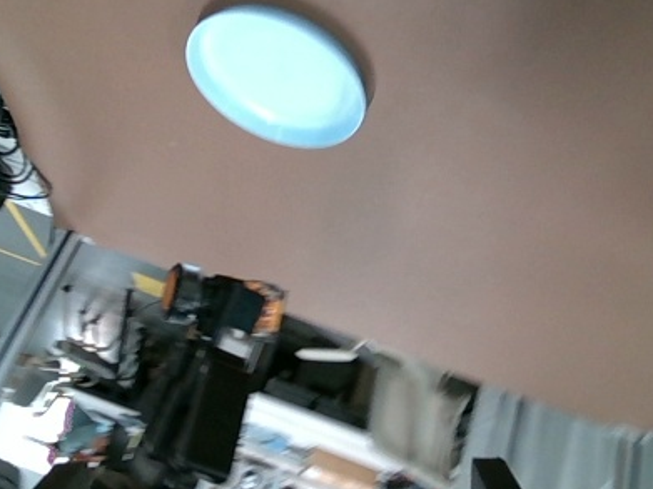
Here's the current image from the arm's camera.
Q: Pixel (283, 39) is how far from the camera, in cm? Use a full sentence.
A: The z-distance from the camera to pixel (283, 39) is 59.4 centimetres.
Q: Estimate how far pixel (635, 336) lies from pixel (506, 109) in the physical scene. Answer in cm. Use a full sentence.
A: A string stretched from pixel (506, 109) to pixel (635, 336) would measure 47.0 centimetres.
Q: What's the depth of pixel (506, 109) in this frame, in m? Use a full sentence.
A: Pixel (506, 109) has a depth from the camera of 0.582 metres.
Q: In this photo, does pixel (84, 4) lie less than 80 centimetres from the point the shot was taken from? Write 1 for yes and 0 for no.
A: 1
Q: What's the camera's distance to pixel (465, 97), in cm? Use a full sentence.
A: The camera sees pixel (465, 97) at a depth of 58.6 centimetres.
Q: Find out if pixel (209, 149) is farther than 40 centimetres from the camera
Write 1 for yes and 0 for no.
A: 1
